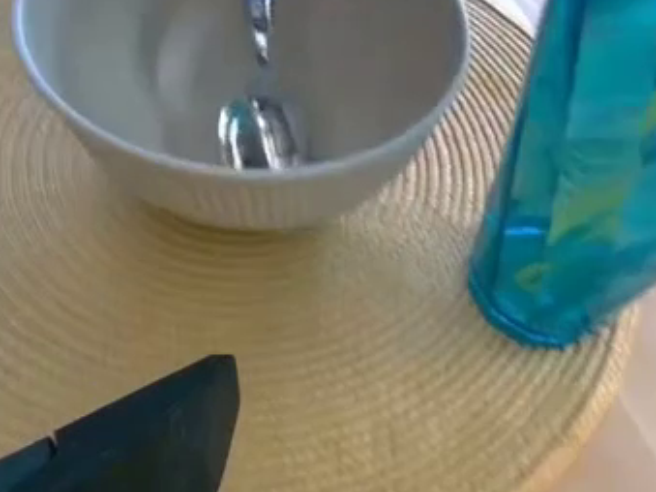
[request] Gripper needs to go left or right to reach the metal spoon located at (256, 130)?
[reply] left
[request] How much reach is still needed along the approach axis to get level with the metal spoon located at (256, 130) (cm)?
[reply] approx. 16.8 cm
